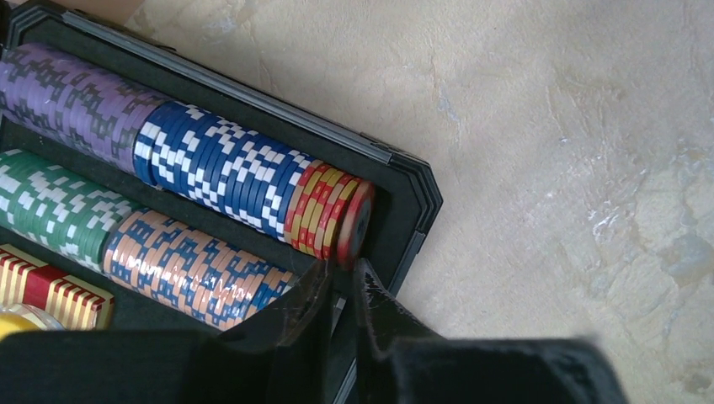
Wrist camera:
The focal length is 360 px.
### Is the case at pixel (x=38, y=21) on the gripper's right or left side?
left

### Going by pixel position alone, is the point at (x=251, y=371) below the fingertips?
yes

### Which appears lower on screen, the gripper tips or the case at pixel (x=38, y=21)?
the gripper tips

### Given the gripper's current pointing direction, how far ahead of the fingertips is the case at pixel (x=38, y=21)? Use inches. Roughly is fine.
~3 inches

